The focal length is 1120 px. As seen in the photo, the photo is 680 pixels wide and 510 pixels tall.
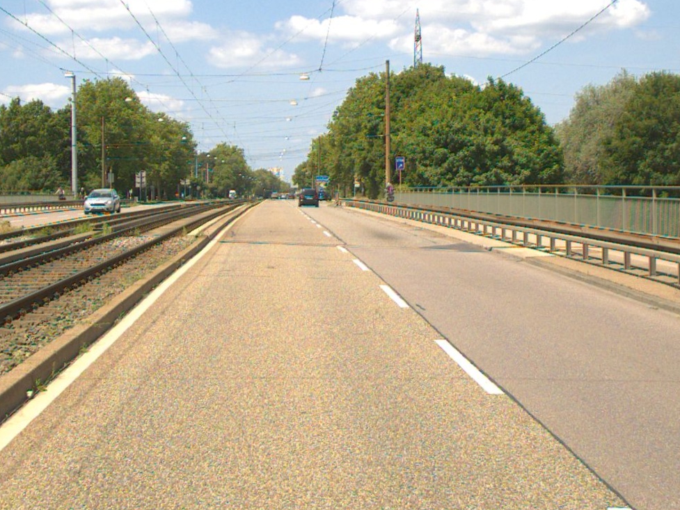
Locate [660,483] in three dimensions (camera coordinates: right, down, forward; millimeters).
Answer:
(1720, 1165, 6158)

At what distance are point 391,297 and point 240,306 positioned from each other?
2.33m

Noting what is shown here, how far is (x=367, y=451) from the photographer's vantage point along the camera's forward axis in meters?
6.66

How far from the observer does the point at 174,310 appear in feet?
45.8

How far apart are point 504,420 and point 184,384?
104 inches

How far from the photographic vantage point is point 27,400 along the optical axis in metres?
8.03

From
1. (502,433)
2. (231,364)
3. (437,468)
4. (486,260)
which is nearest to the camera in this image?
(437,468)

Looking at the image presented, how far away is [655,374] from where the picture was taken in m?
9.76

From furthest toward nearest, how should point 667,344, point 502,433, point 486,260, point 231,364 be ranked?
point 486,260 → point 667,344 → point 231,364 → point 502,433

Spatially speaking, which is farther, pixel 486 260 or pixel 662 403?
pixel 486 260

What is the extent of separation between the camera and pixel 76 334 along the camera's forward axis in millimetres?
10595

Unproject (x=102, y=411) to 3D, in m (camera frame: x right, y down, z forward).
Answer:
(-1.62, 1.02, 7.70)

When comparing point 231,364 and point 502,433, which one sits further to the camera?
point 231,364

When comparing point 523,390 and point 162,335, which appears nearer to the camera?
point 523,390

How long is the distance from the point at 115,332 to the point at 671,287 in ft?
29.6

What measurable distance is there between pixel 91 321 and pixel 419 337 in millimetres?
3382

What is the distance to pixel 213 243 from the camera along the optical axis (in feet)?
98.8

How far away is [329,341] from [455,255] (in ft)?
46.3

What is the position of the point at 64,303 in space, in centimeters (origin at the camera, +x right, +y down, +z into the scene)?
(-348, 58, 1415)

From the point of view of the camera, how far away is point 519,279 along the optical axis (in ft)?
63.6

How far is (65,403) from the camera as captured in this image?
26.2ft

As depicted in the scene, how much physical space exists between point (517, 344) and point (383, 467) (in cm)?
534

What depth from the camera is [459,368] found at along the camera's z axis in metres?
9.77
